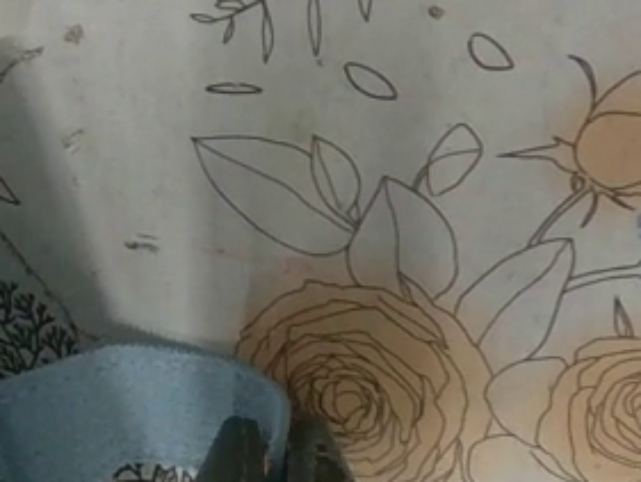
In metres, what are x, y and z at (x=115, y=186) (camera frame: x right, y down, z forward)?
(-0.030, -0.008, 0.145)

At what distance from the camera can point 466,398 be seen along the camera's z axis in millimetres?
141

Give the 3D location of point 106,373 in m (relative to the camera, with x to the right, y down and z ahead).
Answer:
(-0.034, 0.021, 0.155)

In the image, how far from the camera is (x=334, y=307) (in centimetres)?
14.2

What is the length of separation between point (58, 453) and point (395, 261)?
6.7cm

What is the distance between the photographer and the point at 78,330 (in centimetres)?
15.5

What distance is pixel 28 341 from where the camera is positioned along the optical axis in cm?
15.9

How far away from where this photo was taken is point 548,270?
0.434 ft

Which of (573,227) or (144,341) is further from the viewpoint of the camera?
(144,341)

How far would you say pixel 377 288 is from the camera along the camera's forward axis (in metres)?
0.140

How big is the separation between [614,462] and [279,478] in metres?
0.049

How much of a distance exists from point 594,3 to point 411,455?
0.068m

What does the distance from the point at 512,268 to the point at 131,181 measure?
56mm

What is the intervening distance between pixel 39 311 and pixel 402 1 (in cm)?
7.5

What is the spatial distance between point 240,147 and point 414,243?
0.027 meters

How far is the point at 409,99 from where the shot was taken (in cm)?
13.0

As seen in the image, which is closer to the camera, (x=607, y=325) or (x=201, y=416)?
(x=607, y=325)

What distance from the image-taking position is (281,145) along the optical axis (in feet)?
0.447

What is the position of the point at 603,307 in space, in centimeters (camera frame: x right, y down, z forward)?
(3.7, 0.9, 13.2)

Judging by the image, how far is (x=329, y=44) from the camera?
5.11 inches

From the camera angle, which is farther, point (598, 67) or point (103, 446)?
point (103, 446)
